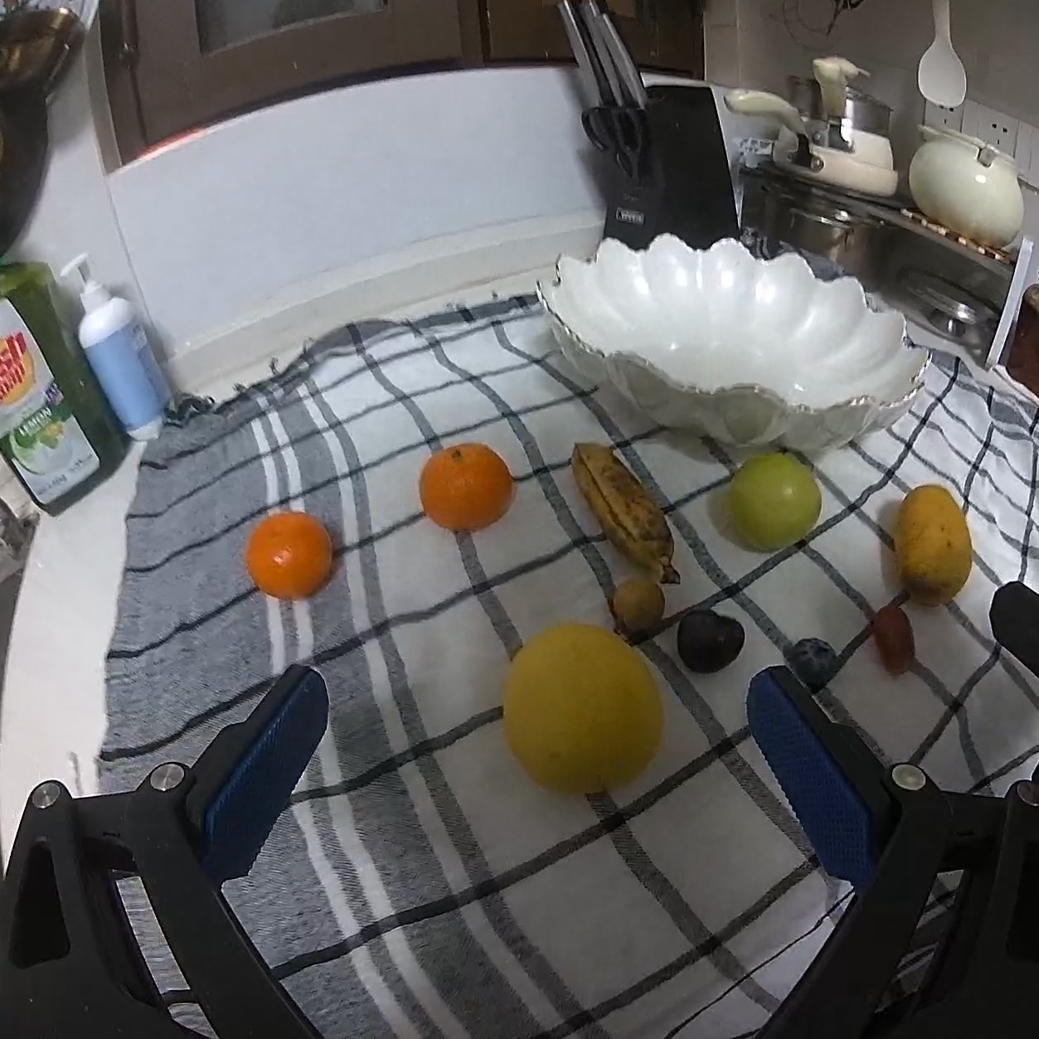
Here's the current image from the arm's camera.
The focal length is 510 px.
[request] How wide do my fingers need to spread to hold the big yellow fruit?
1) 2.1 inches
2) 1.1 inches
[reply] 1) 2.1 inches
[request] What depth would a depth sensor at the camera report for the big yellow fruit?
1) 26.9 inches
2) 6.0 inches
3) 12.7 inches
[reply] 2) 6.0 inches
